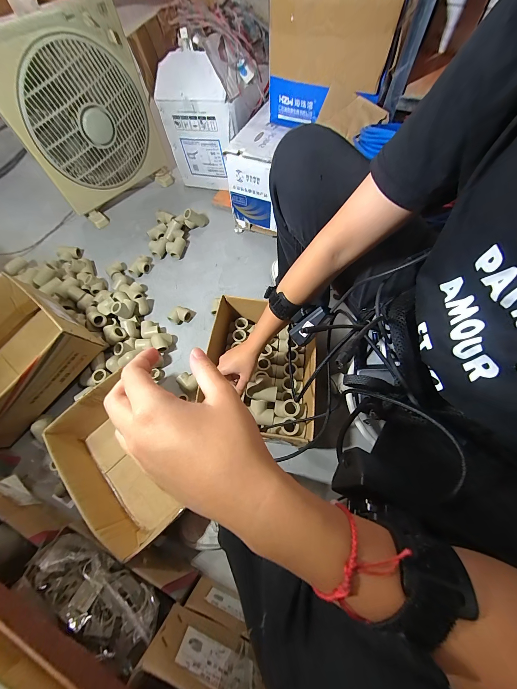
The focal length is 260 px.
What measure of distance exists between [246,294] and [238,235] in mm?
236

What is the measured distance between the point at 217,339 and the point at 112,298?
0.336 meters

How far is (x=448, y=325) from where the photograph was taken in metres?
0.242

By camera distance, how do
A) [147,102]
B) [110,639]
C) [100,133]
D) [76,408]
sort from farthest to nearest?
[147,102], [100,133], [76,408], [110,639]

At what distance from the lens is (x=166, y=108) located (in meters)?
0.753

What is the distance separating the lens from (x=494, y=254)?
0.189 meters

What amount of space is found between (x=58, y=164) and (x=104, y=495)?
2.823 ft

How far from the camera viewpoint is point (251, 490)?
0.122 metres

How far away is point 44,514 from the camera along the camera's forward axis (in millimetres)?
475

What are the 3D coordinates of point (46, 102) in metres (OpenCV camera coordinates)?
(-0.511, -0.583, 0.619)

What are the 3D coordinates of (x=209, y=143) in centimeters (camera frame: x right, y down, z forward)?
(-15.3, -62.6, 80.0)

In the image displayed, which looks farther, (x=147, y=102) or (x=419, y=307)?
(x=147, y=102)

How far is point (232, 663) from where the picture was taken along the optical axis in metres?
0.305

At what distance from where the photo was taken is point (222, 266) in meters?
0.803

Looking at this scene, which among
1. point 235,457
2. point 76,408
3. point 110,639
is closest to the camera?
point 235,457

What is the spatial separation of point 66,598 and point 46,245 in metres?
0.893

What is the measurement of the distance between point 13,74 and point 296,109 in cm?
63.5

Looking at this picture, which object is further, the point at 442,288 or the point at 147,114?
the point at 147,114

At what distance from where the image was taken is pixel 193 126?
0.771 metres

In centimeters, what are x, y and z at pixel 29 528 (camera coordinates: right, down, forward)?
(-38.4, 30.9, 43.2)

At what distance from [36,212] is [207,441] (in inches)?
48.29

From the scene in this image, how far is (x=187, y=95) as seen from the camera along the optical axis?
711 millimetres

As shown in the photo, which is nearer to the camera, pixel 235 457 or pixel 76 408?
pixel 235 457
